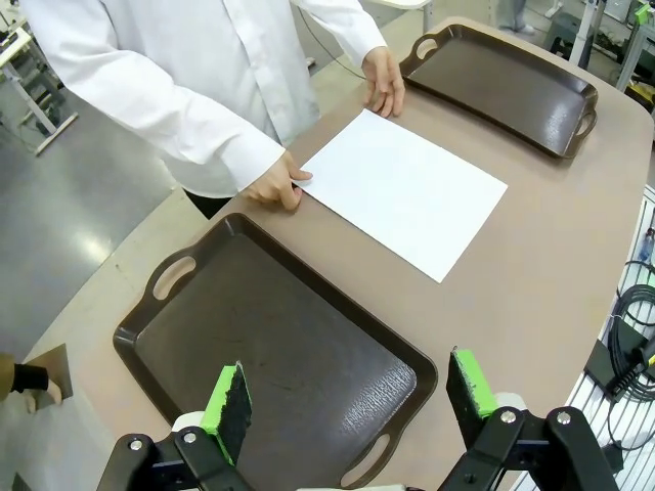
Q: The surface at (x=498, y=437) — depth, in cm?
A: Around 8.4 centimetres.
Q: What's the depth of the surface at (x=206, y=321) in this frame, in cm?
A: Around 50.3 centimetres.
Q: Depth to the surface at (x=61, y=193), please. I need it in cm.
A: Around 195.3 centimetres.
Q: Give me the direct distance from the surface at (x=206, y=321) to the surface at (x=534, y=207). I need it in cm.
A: Around 53.5 centimetres.
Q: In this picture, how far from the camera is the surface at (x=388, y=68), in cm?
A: Around 59.7 centimetres.
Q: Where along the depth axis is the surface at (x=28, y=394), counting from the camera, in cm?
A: Around 130.1 centimetres.
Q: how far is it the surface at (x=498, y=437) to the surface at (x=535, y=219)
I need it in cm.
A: Around 52.7 centimetres.
